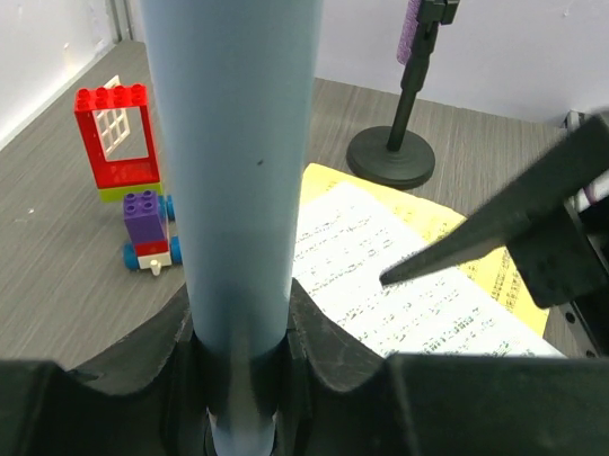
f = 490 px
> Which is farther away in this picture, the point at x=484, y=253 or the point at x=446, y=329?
the point at x=446, y=329
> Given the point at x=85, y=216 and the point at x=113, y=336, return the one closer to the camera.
the point at x=113, y=336
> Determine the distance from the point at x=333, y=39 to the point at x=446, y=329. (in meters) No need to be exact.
0.46 m
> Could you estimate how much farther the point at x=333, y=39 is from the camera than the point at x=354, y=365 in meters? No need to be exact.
0.65 m
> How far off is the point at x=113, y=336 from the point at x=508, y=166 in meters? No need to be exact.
0.52 m
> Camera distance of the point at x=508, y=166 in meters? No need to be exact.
0.65 m
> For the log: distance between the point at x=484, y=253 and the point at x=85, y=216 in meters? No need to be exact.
0.44 m
